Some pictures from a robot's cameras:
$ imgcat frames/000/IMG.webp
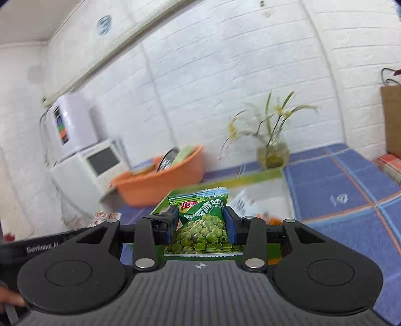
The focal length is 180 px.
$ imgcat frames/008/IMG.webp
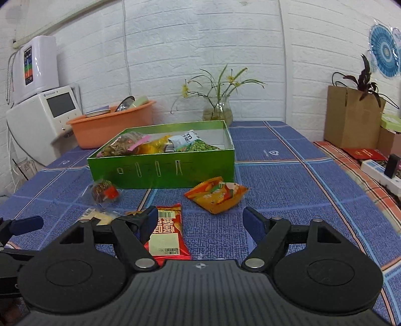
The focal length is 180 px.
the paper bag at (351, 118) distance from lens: 54.2 centimeters
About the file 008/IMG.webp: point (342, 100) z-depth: 54.9 centimeters
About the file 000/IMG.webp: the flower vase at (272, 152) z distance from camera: 53.9 centimeters
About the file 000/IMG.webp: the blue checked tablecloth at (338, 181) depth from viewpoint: 35.0 centimeters
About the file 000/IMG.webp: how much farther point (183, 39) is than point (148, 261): 54.5 centimeters
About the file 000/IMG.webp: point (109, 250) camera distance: 6.0 centimeters
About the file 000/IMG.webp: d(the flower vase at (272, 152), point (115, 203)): 69.2 centimeters
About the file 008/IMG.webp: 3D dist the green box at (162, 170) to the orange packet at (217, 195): 10.7 centimeters
